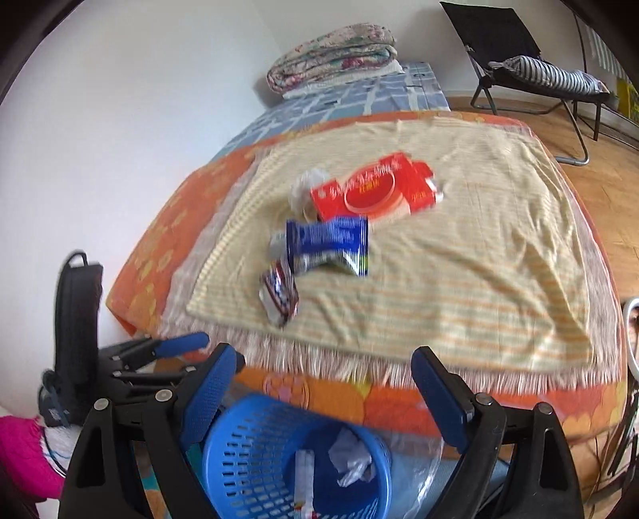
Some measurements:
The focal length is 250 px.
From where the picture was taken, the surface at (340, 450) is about 15.3 inches away.
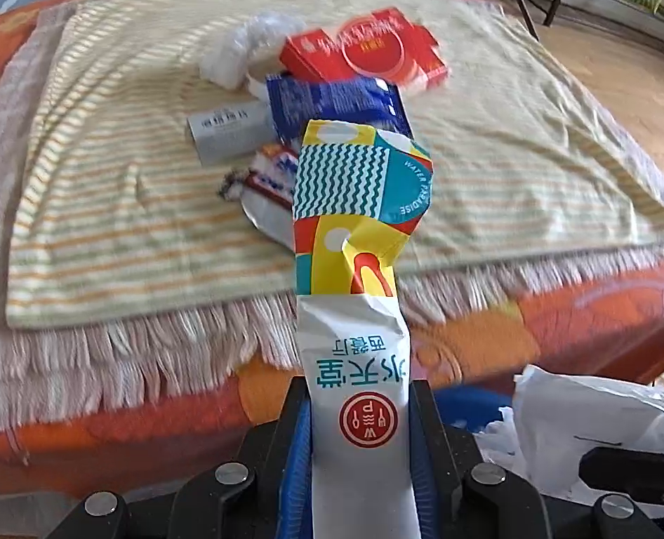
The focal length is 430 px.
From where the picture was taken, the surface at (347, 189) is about 4.9 inches away.
